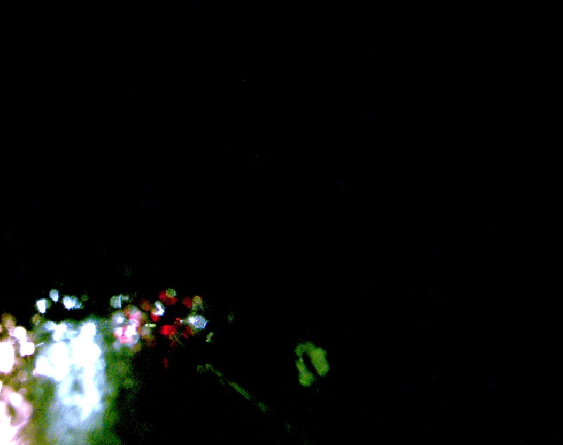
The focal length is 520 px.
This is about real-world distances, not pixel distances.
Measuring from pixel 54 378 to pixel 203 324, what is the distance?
2251 cm

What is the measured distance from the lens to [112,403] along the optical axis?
26.0ft

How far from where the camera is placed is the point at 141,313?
76.9ft

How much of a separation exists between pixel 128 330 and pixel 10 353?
13253 mm

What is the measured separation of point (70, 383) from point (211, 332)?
19028 millimetres

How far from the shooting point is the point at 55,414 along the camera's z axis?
6.90 meters

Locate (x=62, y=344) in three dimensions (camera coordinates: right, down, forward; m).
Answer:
(-11.37, 6.25, 25.55)

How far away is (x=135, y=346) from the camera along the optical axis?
22991 mm

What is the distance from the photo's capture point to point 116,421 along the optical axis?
21.6 ft

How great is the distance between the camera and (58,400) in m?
7.93

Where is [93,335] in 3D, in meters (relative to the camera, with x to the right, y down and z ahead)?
(-9.84, 5.83, 26.22)

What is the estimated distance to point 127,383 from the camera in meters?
10.1

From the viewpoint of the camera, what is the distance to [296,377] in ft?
27.5

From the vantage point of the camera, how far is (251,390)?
924 centimetres

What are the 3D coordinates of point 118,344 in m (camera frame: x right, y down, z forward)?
(-7.30, 5.46, 22.82)
